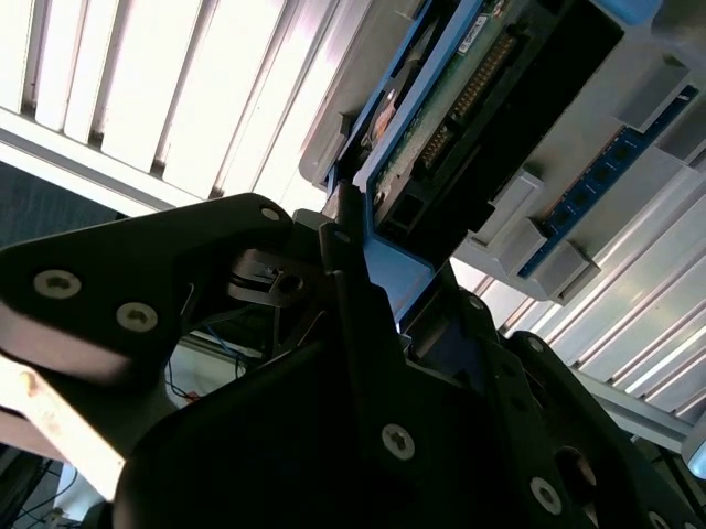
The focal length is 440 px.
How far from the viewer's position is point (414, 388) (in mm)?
75

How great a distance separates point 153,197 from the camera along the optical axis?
11.57 inches

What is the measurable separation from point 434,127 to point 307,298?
5.6 centimetres

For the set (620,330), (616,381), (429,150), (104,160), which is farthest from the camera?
(616,381)

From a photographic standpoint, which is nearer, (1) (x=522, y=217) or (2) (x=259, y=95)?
(2) (x=259, y=95)

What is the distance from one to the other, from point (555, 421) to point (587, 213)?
0.193 m

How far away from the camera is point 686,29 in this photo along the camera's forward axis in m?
0.113

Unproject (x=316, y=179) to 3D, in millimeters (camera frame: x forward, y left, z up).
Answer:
(274, 22, 52)

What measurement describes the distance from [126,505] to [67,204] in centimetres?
140.3

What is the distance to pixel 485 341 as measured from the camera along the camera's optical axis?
0.339 ft

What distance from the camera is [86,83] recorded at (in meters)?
0.254

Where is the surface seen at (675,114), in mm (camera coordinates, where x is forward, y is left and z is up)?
(224, -168, 77)

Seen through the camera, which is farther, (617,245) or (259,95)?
(617,245)

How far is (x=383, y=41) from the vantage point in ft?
0.770

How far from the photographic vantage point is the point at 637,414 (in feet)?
1.315

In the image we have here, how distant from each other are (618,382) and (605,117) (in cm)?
24.0

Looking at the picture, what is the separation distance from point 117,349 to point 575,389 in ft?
0.326

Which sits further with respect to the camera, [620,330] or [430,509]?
[620,330]

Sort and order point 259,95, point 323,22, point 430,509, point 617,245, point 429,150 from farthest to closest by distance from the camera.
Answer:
1. point 617,245
2. point 259,95
3. point 323,22
4. point 429,150
5. point 430,509

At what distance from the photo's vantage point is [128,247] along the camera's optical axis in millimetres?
79

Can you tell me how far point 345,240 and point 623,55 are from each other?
0.221m

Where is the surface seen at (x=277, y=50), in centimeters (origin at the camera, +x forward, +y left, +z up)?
(24.2, 4.1, 11.9)

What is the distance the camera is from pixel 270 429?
0.065 metres
